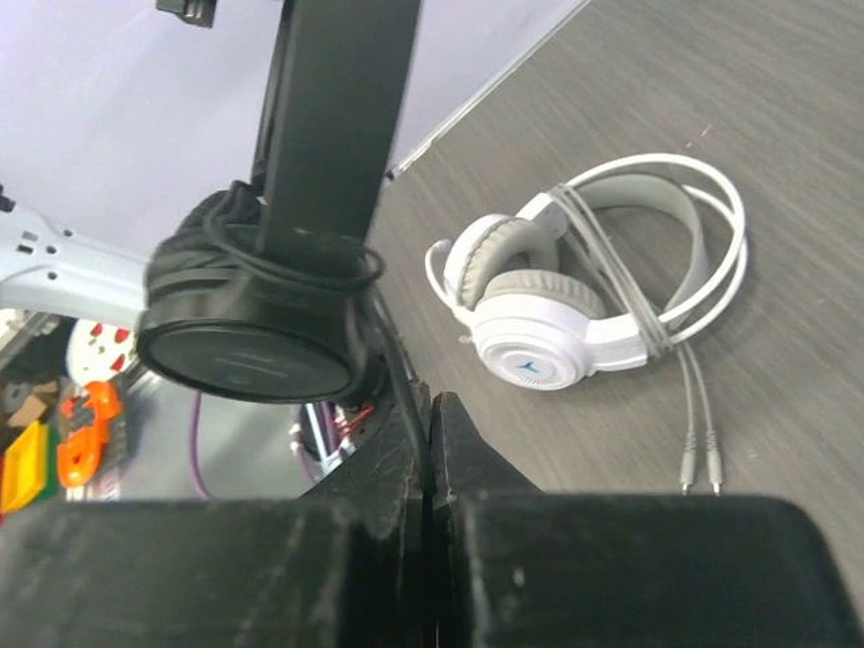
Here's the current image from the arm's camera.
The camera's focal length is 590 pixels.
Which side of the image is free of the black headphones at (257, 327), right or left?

right

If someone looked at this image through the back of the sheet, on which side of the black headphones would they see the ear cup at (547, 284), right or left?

left

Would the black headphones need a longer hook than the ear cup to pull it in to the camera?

no

